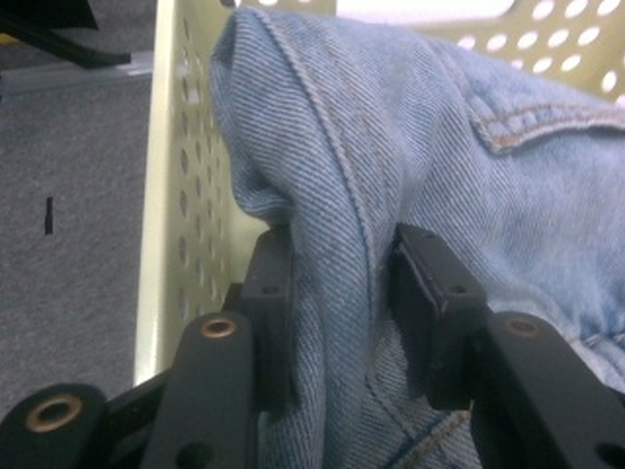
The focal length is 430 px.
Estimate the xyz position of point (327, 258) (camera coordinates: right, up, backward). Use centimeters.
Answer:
(0.3, -0.5, -8.8)

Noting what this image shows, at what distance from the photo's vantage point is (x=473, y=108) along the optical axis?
0.418 ft

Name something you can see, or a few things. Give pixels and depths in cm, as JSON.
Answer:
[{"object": "basket wall", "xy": [172, 147], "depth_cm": 12.3}, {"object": "jeans", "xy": [526, 194], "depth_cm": 11.5}]

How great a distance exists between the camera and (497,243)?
0.11 meters

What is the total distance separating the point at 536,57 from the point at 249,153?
18.1cm

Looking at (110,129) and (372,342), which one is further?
(110,129)

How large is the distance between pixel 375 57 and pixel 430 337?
2.67 inches

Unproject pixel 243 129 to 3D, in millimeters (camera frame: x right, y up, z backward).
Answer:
(-15, 22, -91)

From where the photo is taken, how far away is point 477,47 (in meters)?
0.20

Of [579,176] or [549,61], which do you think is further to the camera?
[549,61]

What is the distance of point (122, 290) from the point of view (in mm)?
879

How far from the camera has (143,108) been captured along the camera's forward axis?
105.9cm

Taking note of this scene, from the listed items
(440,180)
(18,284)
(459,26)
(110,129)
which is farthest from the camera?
(110,129)

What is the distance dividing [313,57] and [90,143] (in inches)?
42.83

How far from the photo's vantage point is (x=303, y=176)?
8.7 centimetres

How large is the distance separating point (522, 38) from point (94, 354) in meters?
0.89

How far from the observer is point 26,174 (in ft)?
3.23

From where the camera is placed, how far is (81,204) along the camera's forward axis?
0.96 meters
